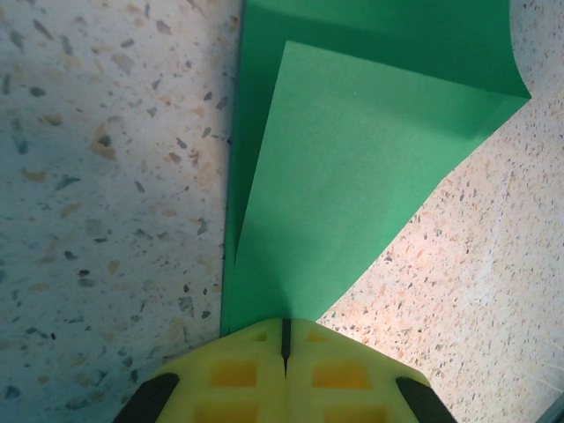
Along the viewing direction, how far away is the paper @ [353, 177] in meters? Approximately 0.084 m.
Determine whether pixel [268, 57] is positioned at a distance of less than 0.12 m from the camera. yes
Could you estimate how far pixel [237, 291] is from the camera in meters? 0.084 m or so.
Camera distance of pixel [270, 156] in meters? It's about 0.075 m away.
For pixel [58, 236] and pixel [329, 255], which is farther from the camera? Pixel [329, 255] is deeper.
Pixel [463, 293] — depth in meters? Estimated at 0.154 m.
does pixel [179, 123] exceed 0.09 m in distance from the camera no
